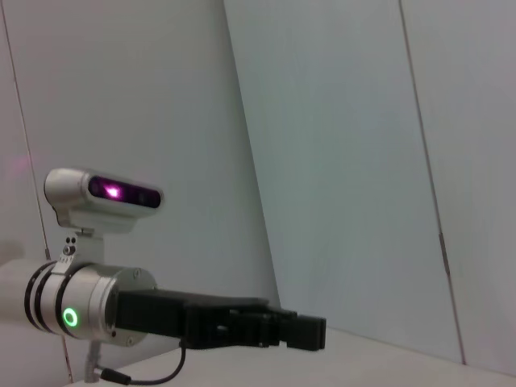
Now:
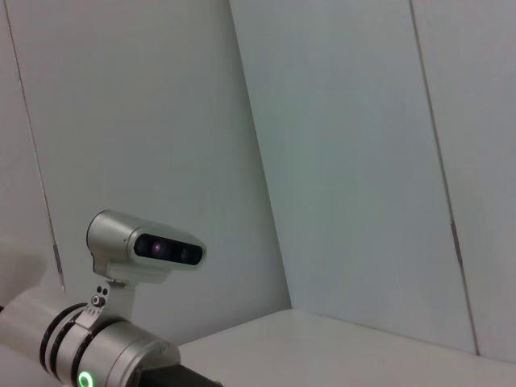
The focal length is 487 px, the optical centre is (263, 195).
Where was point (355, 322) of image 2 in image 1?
[343, 330]
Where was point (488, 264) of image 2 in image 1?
[474, 275]
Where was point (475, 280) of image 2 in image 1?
[462, 290]
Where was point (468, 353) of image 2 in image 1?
[454, 362]
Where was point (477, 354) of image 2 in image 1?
[463, 363]
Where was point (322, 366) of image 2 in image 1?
[311, 373]
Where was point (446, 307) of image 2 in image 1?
[433, 317]
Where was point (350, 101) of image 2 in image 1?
[343, 111]
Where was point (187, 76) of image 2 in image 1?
[182, 83]
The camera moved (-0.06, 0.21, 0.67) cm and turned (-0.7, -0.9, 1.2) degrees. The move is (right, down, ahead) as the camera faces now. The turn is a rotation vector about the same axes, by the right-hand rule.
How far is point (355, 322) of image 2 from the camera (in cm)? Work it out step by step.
Same point in image 1: (343, 330)
Lens distortion: small
Corrected for the turn = (343, 330) rotated by (0.7, 0.9, -1.2) degrees = (353, 322)
Shift in x = 353 - 355 = -2 px, too small to triangulate
Depth by eye ~ 72.7 cm
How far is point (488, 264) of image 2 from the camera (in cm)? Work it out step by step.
Same point in image 1: (474, 275)
Lens distortion: small
Corrected for the turn = (474, 275) rotated by (0.7, 0.9, -1.2) degrees = (484, 265)
Shift in x = 484 - 488 = -4 px, too small to triangulate
Depth by eye ~ 51.6 cm
